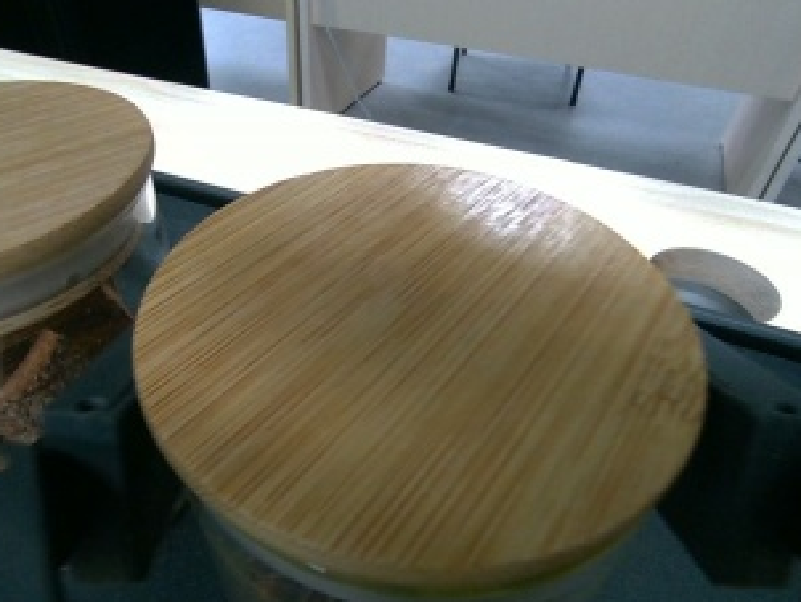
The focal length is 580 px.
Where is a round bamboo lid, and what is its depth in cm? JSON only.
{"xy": [420, 359], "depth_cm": 5.6}
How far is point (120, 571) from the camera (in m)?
0.071
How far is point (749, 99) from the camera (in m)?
1.600
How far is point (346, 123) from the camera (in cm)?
34.2
